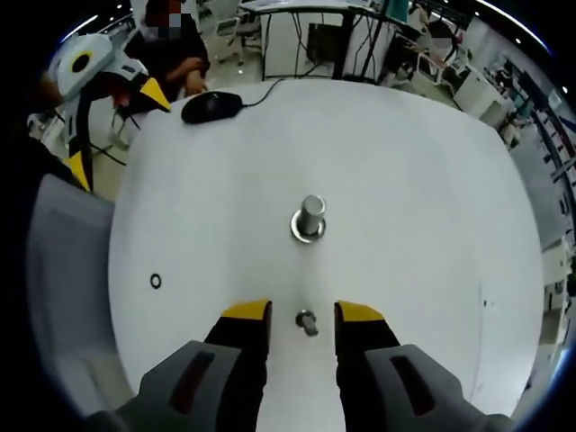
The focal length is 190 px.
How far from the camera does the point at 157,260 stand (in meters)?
0.188

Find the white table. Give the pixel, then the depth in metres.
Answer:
(431, 180), 0.244 metres

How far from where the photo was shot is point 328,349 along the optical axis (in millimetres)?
166

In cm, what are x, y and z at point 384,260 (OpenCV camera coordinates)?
(10.4, 4.7, 20.1)

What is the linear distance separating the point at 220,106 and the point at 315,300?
30.0 cm

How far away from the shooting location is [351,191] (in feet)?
0.748

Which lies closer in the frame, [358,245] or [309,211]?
[309,211]

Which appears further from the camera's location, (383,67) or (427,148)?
(383,67)

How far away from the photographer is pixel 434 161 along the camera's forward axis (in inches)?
10.21

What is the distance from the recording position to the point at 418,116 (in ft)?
0.973

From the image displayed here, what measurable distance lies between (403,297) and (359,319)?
0.153 m

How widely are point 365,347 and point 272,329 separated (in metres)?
0.138

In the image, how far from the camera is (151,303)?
0.169m

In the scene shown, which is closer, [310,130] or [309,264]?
[309,264]

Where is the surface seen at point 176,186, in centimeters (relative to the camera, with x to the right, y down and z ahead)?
(-15.9, -4.5, 22.0)

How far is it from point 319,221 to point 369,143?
0.176 meters

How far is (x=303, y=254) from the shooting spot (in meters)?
0.200

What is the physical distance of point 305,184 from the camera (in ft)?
0.747
